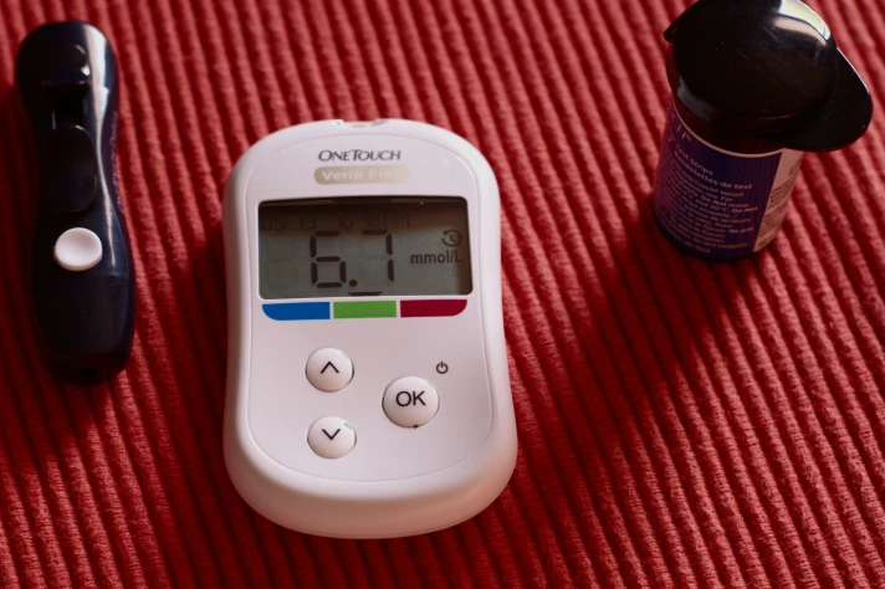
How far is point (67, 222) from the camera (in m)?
0.53
